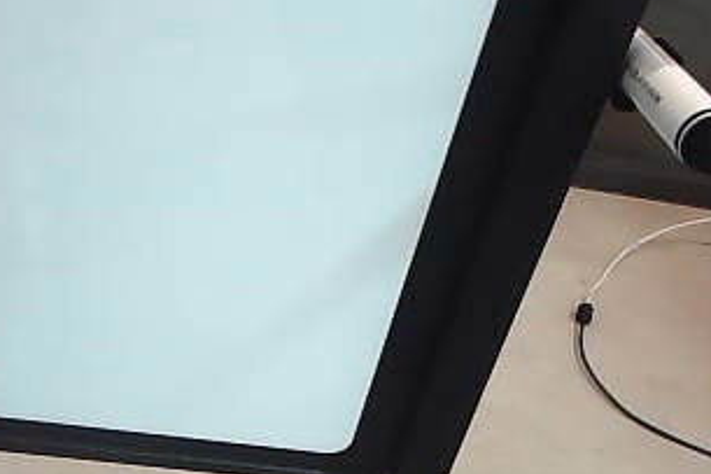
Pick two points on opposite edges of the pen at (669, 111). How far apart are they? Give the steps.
True size ≈ 1.7 cm
Edge pixels: (653, 128), (699, 82)
Apparent size = sqrt((699 - 653)^2 + (128 - 82)^2) = 65 px
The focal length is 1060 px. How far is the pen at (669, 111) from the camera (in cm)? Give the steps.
Distance = focal length * true size / apparent size = 1060 * 1.7 / 65 = 27.7 cm
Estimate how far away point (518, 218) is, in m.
0.331
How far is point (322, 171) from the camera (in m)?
0.331
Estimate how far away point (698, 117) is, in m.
0.264
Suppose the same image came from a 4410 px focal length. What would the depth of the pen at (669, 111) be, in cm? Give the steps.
Distance = focal length * true size / apparent size = 4410 * 1.7 / 65 = 115.3 cm
